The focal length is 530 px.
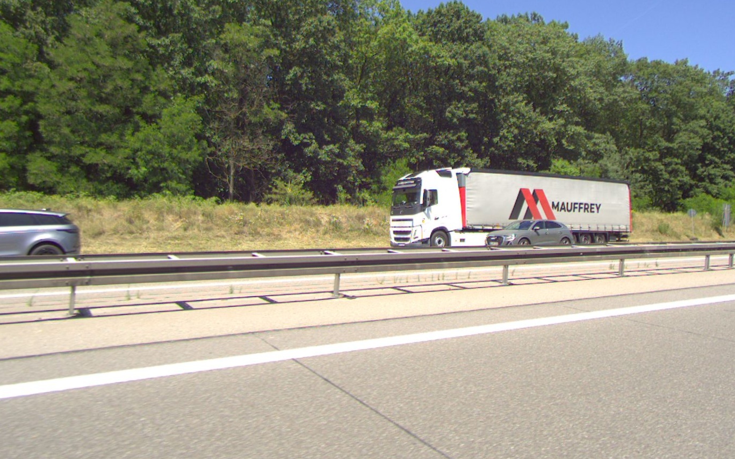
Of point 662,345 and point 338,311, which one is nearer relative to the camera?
point 662,345

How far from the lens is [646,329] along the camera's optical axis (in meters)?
6.67

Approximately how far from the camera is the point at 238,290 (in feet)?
29.7

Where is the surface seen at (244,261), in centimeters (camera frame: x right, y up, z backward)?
(-183, -45, -779)

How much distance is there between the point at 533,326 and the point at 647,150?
76.2 meters

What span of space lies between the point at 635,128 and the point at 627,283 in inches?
2966

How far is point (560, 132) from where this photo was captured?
61.0 m

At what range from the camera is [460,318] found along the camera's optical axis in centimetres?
704

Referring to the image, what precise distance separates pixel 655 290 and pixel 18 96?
110ft

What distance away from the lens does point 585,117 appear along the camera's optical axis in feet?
242

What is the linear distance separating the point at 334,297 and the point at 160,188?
91.5ft

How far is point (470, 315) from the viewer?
7278 millimetres

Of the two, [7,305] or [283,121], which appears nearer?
[7,305]

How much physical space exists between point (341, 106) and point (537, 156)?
104ft

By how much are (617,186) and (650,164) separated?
47764 mm

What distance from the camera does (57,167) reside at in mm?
31037

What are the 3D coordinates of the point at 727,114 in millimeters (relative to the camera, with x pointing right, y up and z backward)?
(51899, 16119, -77449)

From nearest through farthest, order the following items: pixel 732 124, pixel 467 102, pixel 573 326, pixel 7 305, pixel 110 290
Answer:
pixel 573 326 < pixel 7 305 < pixel 110 290 < pixel 467 102 < pixel 732 124

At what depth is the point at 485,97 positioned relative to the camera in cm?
5686

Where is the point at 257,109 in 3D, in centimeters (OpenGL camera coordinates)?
(-967, 1006, -4555)

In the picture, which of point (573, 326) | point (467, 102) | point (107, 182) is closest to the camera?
point (573, 326)

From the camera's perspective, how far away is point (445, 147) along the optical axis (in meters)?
55.3
